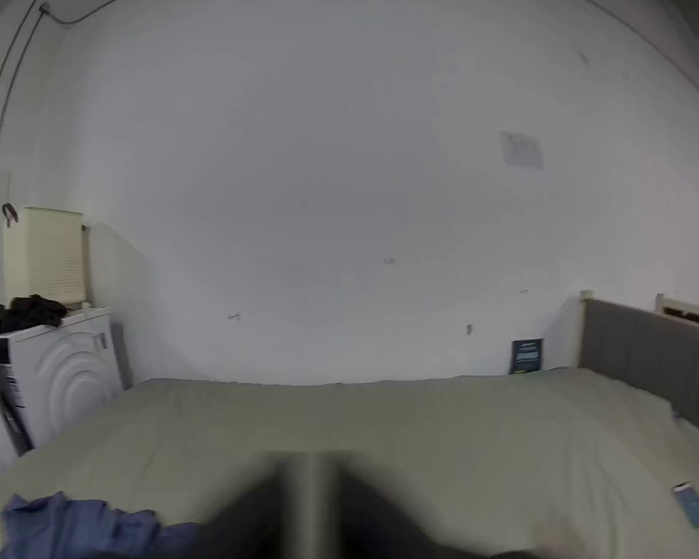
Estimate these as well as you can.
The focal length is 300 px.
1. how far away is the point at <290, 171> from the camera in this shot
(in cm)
About 116.0cm.
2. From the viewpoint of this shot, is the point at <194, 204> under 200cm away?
yes
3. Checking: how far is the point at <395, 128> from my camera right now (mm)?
It's 1157mm away.
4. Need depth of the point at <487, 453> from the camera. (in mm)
Looks like 588mm.
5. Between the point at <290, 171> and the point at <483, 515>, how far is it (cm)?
Straight line: 125.6cm.
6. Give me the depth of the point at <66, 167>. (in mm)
Looks like 1133mm.
